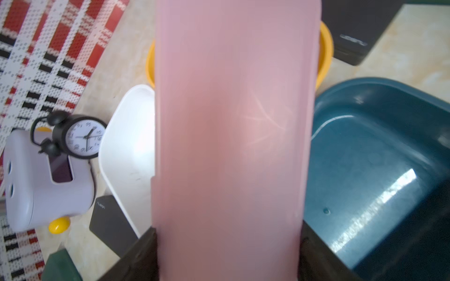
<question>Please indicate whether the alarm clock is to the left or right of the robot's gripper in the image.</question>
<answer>left</answer>
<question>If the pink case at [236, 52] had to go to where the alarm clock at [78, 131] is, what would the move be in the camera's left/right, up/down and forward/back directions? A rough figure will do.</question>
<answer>left: 30 centimeters, down: 2 centimeters and forward: 25 centimeters</answer>
